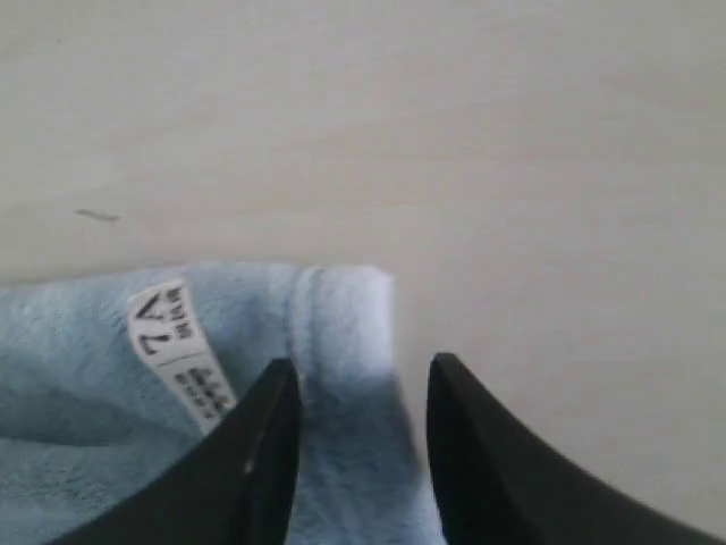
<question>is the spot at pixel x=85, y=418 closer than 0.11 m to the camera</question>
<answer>No</answer>
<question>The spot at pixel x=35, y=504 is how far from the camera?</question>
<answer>0.170 m</answer>
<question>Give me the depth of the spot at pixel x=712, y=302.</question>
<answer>0.118 m</answer>
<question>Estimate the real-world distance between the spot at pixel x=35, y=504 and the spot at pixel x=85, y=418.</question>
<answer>0.031 m</answer>
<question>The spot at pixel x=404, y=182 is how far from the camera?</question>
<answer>0.144 m</answer>
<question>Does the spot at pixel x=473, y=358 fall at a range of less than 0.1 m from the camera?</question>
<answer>No</answer>
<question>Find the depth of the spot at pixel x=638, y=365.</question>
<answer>0.124 m</answer>
